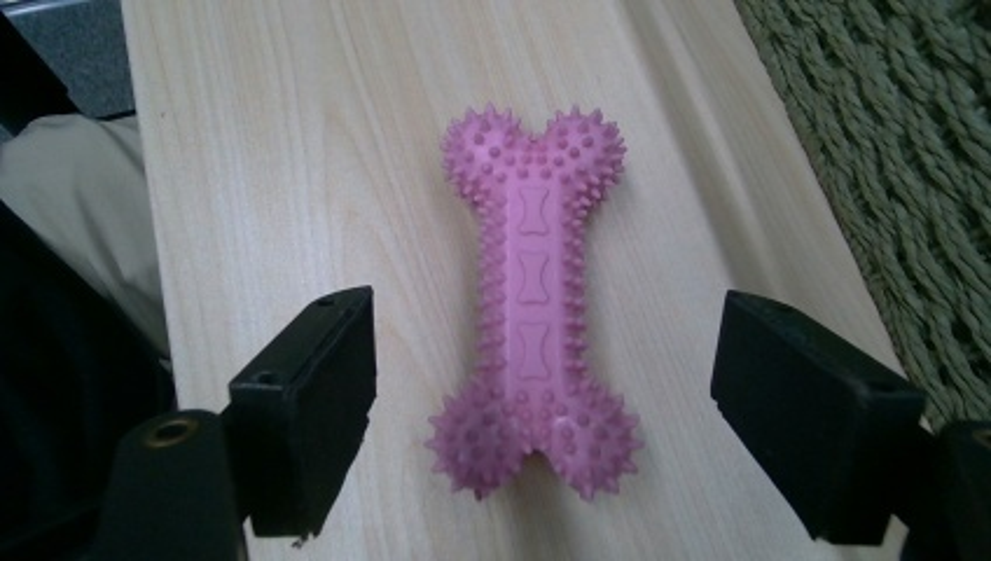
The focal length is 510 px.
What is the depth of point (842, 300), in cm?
17.1
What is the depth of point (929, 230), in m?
0.145
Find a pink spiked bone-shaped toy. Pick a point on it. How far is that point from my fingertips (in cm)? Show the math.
Where the fingertips would meet: at (534, 309), depth ≈ 11.2 cm
Pink spiked bone-shaped toy: at (531, 181), depth ≈ 15.4 cm
Forward = object depth − fingertip depth = 15.4 − 11.2 = 4.2 cm
Right of the fingertips ≈ 0.2 cm
Down from the fingertips ≈ -3.7 cm
Straight-line distance = √(forward² + right² + down²) = √(4.2² + 0.2² + (-3.7)²) = 5.6 cm
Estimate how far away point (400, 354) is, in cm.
16.7
